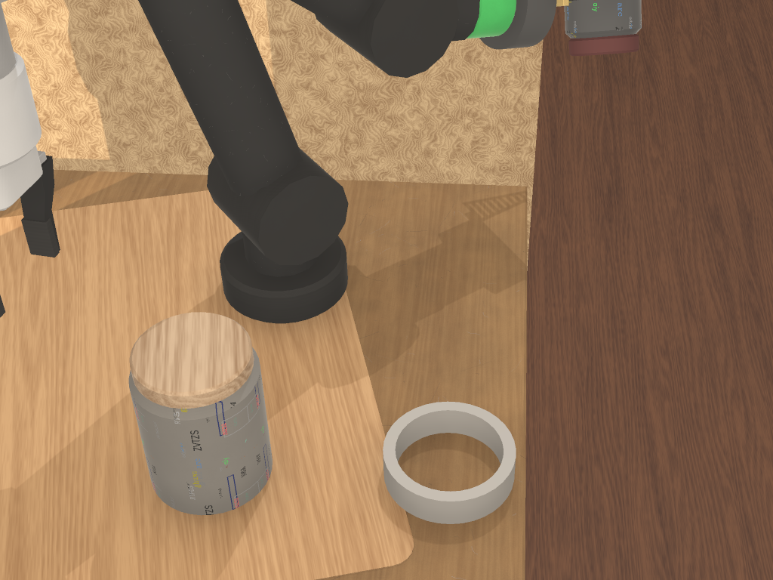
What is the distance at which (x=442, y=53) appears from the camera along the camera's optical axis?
0.911 m

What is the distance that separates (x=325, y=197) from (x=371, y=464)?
212mm

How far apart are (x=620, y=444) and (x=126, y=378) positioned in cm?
102.1

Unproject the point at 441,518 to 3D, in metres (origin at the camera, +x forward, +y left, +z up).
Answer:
(0.798, -0.037, -0.156)

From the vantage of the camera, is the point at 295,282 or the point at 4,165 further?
the point at 295,282

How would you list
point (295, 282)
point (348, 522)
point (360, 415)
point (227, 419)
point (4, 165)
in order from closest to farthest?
point (4, 165)
point (227, 419)
point (348, 522)
point (360, 415)
point (295, 282)

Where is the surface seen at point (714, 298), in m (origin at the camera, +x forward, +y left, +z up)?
(2.006, -0.563, -0.015)

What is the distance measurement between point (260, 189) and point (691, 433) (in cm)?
108.3

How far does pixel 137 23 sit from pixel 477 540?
2.161 ft

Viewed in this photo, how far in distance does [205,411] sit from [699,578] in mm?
1033

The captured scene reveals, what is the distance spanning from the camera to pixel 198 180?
1125mm

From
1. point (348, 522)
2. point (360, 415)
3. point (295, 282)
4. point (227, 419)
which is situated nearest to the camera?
point (227, 419)

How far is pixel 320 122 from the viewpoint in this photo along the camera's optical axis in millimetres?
1228

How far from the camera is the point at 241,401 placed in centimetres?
75.5

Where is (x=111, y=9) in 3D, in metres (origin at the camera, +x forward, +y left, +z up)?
(1.166, 0.275, 0.280)

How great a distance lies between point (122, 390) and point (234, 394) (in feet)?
0.617

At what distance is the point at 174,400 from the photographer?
737 mm

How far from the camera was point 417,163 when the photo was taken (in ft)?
4.101

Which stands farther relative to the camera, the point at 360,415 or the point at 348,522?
the point at 360,415

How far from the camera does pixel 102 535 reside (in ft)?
2.627

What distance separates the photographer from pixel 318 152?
1253 mm

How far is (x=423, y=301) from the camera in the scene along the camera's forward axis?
0.981 metres
